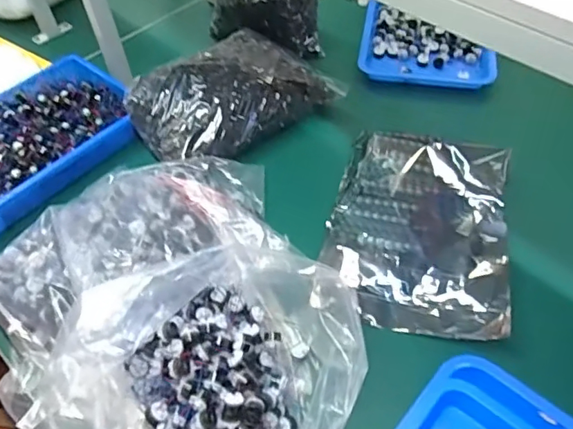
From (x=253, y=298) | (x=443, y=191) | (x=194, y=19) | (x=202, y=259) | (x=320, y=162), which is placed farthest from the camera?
(x=194, y=19)

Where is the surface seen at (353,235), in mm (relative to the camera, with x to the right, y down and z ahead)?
(99, 31, 769)

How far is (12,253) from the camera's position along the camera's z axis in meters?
0.722

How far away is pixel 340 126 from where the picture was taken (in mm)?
983

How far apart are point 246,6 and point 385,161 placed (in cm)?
44.2

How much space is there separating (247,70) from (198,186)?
28.0cm

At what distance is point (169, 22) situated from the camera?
1.200 metres

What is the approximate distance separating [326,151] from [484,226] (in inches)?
13.86

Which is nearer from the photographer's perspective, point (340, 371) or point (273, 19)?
point (340, 371)

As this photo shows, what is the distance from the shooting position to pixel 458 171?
2.638ft

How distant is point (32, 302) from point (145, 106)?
1.208 ft

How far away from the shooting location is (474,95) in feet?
3.290

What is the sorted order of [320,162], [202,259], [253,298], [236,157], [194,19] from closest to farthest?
[202,259] → [253,298] → [236,157] → [320,162] → [194,19]

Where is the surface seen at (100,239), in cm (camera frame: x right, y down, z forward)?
(-25.2, 3.4, 70.1)

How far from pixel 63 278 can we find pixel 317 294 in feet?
1.116

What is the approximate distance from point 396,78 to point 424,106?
7.8cm

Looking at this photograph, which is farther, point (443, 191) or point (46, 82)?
point (46, 82)

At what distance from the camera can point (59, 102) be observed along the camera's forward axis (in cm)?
93.7

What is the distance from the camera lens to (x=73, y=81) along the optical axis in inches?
39.19

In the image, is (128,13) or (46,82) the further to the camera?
(128,13)

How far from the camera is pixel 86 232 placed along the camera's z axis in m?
0.700

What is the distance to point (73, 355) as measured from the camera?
0.523 m

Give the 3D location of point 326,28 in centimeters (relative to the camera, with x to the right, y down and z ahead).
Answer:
(8.8, -41.5, 114.8)
